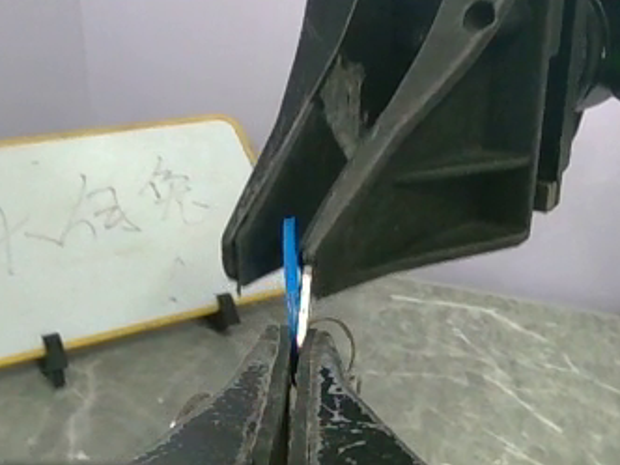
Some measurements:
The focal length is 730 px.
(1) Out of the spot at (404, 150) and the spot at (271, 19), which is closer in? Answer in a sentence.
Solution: Of the spot at (404, 150) and the spot at (271, 19), nearest the camera position is the spot at (404, 150).
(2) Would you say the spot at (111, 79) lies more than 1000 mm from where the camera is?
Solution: Nope
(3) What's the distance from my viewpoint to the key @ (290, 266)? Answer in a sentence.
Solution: The camera is separated from the key @ (290, 266) by 161 mm.
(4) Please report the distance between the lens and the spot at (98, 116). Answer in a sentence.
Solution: In camera coordinates, the spot at (98, 116) has a depth of 882 mm.
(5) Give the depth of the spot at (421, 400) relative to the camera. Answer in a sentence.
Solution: The estimated depth of the spot at (421, 400) from the camera is 564 mm.
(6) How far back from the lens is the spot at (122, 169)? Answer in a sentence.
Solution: Seen from the camera, the spot at (122, 169) lies at a depth of 689 mm.
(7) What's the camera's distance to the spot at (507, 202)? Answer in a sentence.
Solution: The spot at (507, 202) has a depth from the camera of 204 mm.
